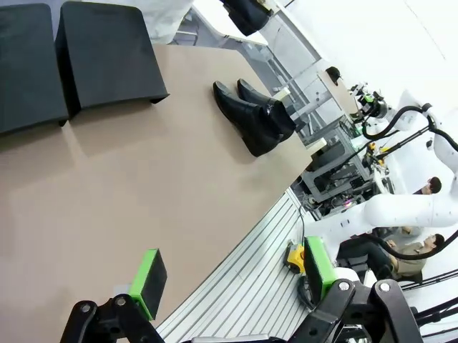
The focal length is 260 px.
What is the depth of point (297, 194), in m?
2.856
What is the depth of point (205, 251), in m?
0.505
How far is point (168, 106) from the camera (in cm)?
62.0
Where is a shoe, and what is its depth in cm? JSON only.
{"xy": [261, 135], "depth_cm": 73.9}
